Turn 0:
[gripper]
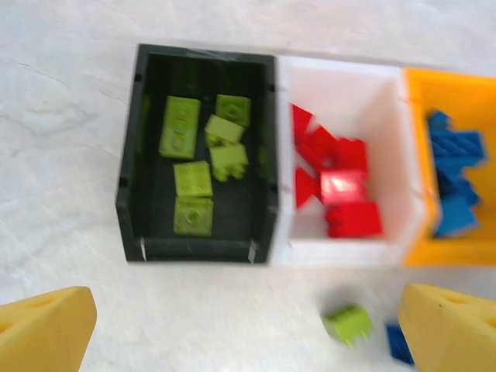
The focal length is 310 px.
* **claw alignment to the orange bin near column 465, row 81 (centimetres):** 21 right, 4 up
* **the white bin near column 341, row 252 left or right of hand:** right
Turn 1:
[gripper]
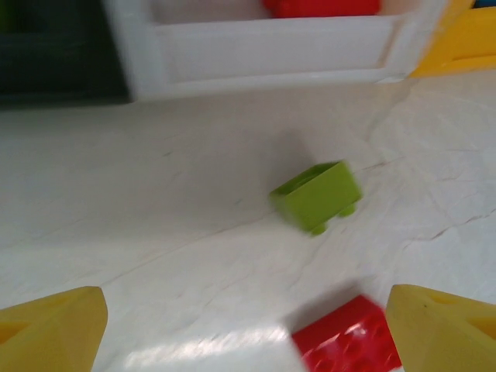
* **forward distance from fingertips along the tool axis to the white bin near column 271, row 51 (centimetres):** 6
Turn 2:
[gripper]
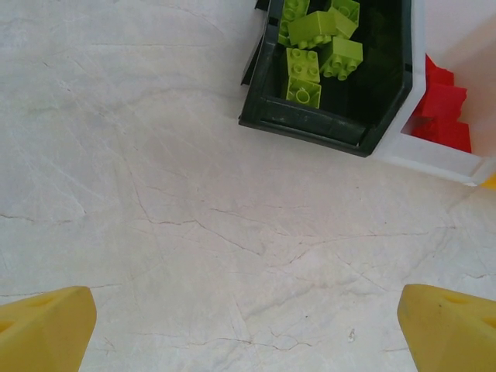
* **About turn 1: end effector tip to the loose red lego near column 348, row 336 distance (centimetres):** 8
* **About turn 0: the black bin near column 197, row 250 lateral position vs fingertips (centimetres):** 4 left
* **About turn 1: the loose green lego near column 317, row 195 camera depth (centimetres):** 13
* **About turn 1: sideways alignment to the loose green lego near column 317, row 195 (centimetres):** 3 right
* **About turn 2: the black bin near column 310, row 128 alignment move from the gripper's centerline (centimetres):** 5 right, 1 up
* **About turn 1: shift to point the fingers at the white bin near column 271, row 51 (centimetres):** 1 right, 7 up
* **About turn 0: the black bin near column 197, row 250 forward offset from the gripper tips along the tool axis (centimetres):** 14
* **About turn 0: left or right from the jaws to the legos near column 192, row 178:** left
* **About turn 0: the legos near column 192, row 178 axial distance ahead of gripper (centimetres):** 19
